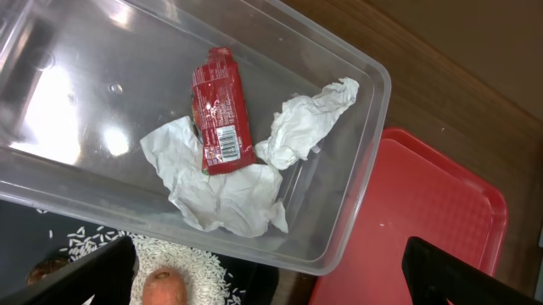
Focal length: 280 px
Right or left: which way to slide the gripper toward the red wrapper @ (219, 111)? left
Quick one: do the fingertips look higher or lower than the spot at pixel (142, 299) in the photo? higher
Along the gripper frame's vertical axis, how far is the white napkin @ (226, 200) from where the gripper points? 8.3 cm down
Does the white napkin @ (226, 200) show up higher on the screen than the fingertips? yes
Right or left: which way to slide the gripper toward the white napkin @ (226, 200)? left
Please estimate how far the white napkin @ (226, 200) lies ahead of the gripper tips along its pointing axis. 14.5 cm
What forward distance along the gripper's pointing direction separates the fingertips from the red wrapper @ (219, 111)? 17.1 cm
